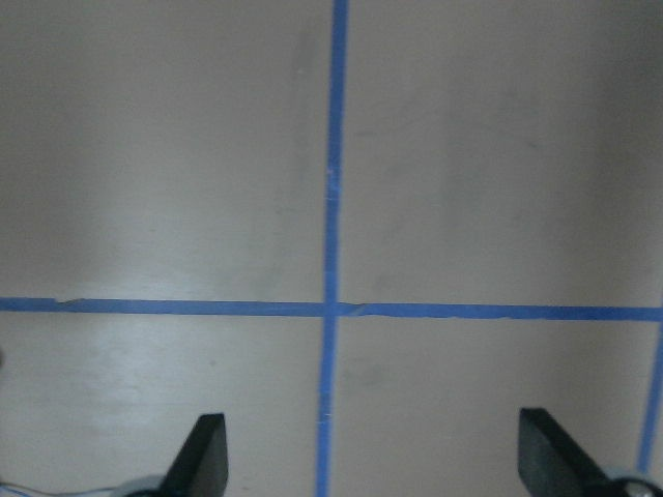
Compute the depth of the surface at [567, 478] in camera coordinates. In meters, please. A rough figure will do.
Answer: 0.11 meters
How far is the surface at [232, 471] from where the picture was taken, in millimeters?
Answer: 357 millimeters
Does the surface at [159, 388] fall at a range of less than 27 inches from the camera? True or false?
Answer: true
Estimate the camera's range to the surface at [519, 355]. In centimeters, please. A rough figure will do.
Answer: 34 centimeters
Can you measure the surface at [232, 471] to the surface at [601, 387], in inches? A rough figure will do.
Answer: 11 inches
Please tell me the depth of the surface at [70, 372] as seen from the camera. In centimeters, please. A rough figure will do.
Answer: 34 centimeters
